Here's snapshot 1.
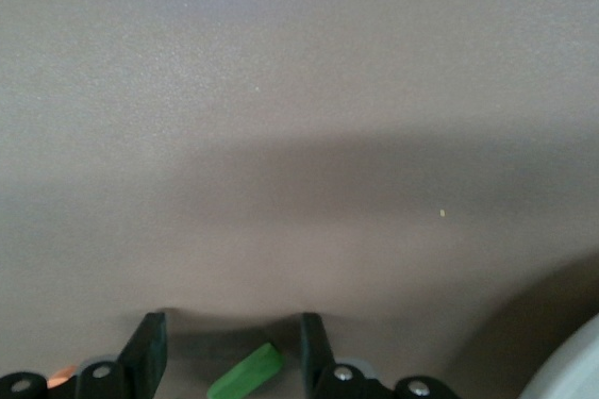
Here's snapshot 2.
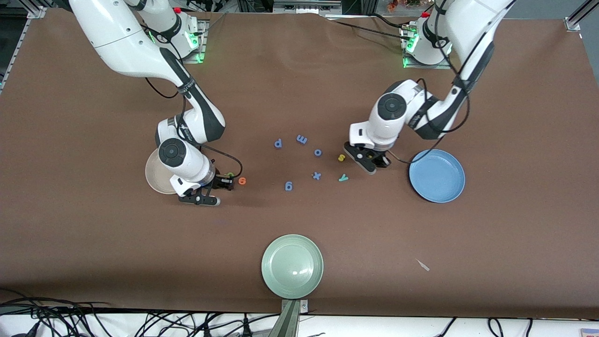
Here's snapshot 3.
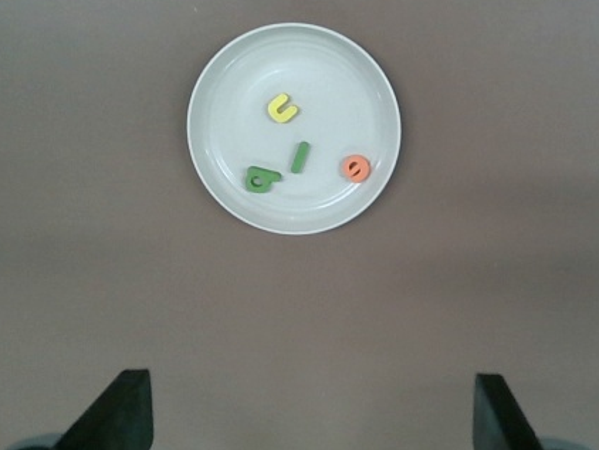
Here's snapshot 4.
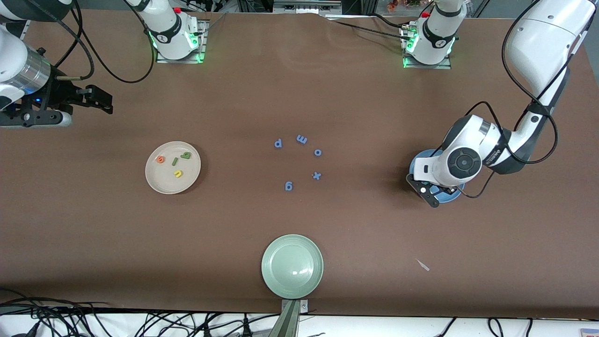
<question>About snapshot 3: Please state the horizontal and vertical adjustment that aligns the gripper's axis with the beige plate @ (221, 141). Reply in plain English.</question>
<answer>Correction is 11.3 cm left and 5.9 cm up.</answer>
